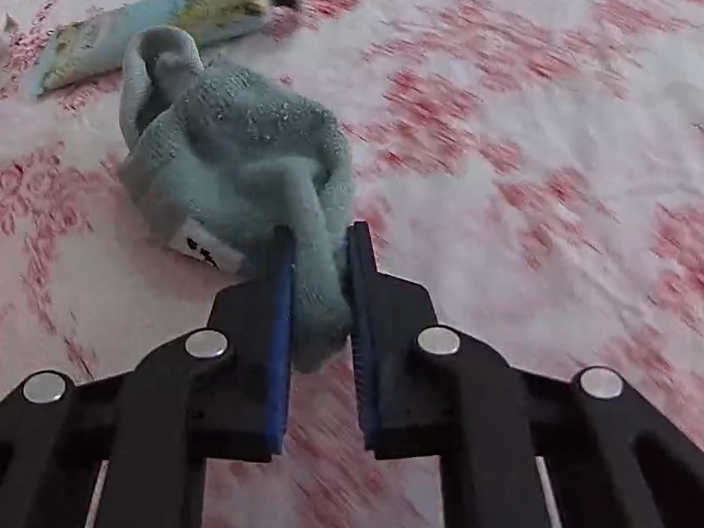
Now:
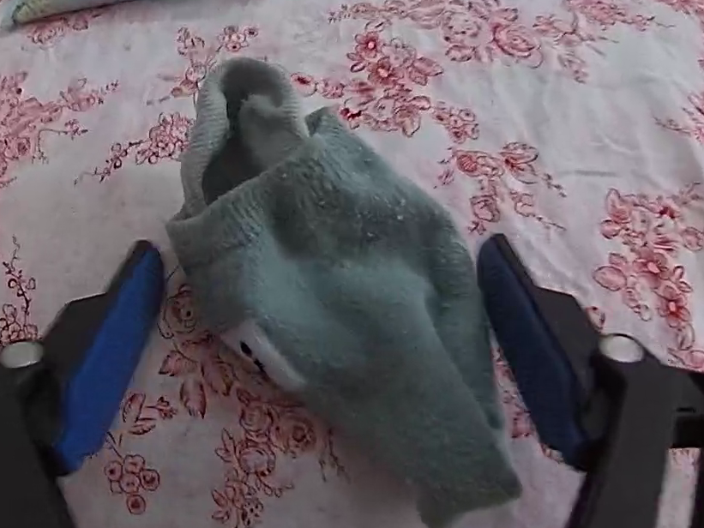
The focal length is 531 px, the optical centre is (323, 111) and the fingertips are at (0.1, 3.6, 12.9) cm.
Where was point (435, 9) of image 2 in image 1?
[467, 37]
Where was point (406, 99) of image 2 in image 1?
[448, 137]
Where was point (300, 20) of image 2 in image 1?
[334, 64]
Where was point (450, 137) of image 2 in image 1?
[495, 170]
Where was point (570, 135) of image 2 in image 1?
[616, 156]
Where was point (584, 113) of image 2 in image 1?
[627, 131]
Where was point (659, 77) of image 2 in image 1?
[697, 83]
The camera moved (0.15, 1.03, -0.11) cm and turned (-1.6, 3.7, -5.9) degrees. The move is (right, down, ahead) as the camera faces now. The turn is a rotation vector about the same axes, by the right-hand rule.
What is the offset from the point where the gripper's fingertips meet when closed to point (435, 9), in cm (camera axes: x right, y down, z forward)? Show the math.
In image 1: (467, 37)
Lens distortion: too large to triangulate
Depth ≈ 18.3 cm
Right of the camera ≈ 4.0 cm
Down from the camera ≈ -3.6 cm
From the fingertips = (right, down, depth) − fingertips = (4.0, -3.6, 18.3) − (0.1, 3.6, 12.9) = (3.9, -7.2, 5.4) cm
Between the fingers? no
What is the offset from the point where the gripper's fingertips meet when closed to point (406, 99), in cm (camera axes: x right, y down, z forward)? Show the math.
In image 1: (448, 137)
Lens distortion: small
With the camera's turn undone = (448, 137) rotated by (1.6, -3.7, 5.9) degrees = (410, 133)
Shift in y = 133 − 99 = 34 px
Pixels from centre = 133 − 111 = 22 px
Depth = (focal length × move down − pixels from centre × move ahead) ÷ shift = (531 × 1.03 − 22 × (-0.11)) ÷ 34 = (546.93 − (-2.42)) ÷ 34 = 549.35 ÷ 34 = 16.2 cm
Right of the camera = (x − centre x) × depth ÷ focal length = (406 − 323) × 16.2 ÷ 531 = 2.5 cm
Down from the camera = (y − centre y) × depth ÷ focal length = (99 − 111) × 16.2 ÷ 531 = -0.4 cm
From the fingertips = (right, down, depth) − fingertips = (2.5, -0.4, 16.2) − (0.1, 3.6, 12.9) = (2.4, -4.0, 3.3) cm
Between the fingers? no
